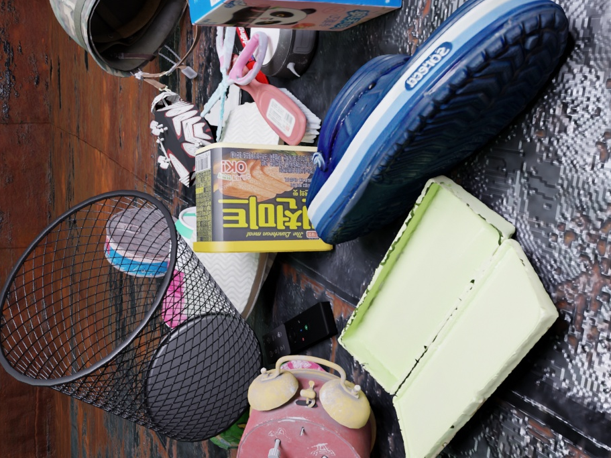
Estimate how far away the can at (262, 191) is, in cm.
60.5
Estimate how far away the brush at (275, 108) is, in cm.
66.8
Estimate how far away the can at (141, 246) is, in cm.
99.2
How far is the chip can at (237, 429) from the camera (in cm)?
69.6
